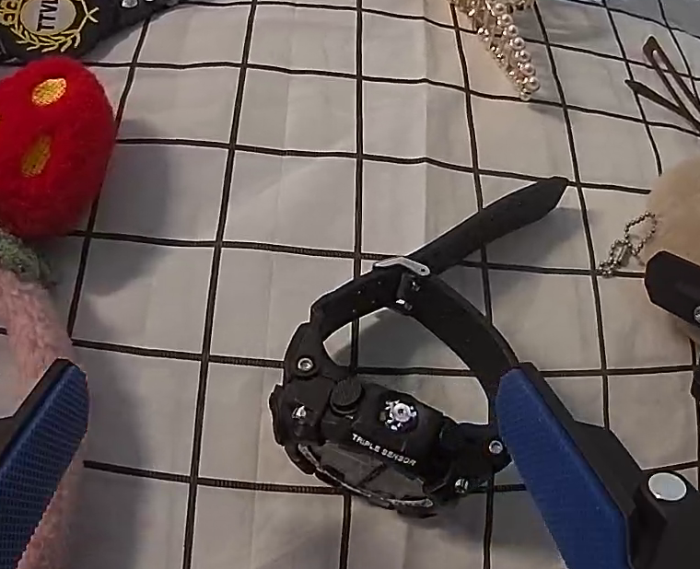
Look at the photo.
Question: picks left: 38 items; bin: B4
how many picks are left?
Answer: There are 38 items left to pick.

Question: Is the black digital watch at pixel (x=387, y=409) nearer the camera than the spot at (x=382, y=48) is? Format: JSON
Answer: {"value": true}

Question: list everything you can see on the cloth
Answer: There's a black watch, a pearl hair accessory, a dark hair pin, a fuzzy red and pink item, a beige fluffy thing with a ball chain, and part of a black item with a gold emblem.

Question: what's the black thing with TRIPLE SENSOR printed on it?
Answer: It's a wristwatch with a black strap.

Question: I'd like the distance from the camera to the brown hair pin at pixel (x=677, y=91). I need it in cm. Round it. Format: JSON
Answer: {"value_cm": 25}

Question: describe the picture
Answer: A gripper with blue pads is over a white cloth with a black grid, with a black watch near its jaws and some fuzzy items and hair accessories around the edges.

